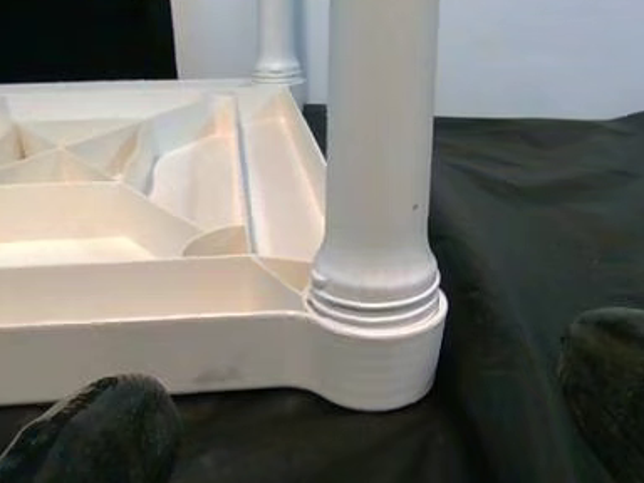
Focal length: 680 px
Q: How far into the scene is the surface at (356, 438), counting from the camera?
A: 21.4 cm
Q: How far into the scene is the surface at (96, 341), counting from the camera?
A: 23.7 cm
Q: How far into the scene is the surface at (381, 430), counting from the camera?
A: 21.8 cm
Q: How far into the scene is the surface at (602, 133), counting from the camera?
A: 57.7 cm
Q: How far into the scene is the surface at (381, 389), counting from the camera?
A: 22.8 cm
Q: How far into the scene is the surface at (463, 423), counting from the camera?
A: 21.5 cm
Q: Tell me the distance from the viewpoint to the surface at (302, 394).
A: 24.2 cm
